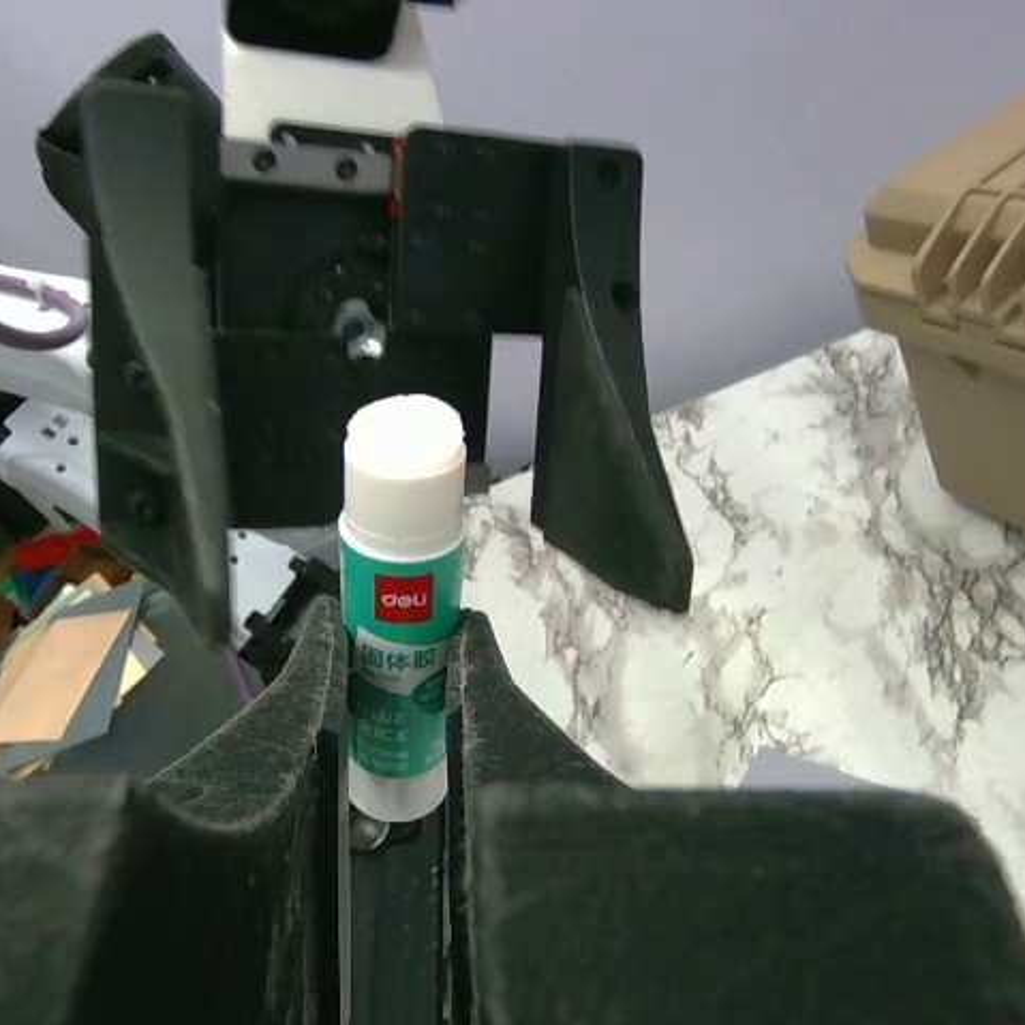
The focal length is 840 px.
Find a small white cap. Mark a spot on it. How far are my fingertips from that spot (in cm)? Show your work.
Where the fingertips would meet: pixel (416, 630), depth ≈ 14.9 cm
Small white cap: pixel (407, 439), depth ≈ 11.5 cm
Forward = object depth - fingertip depth = 11.5 - 14.9 = -3.4 cm
Right of the fingertips ≈ 0.0 cm
Down from the fingertips ≈ -3.0 cm
Total distance = √(forward² + right² + down²) = √((-3.4)² + 0.0² + (-3.0)²) = 4.5 cm
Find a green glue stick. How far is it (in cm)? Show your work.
Position in the image: (403, 525)
Edges: (343, 609), (459, 609)
Size in the image = 459 - 343 = 116 px
True size ≈ 1.8 cm
Depth = focal length × true size / size in the image = 840 × 1.8 / 116 = 13.0 cm
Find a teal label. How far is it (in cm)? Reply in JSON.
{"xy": [403, 608], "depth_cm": 12.6}
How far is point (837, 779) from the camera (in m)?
0.44
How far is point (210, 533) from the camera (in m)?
0.14
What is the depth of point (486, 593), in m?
0.68
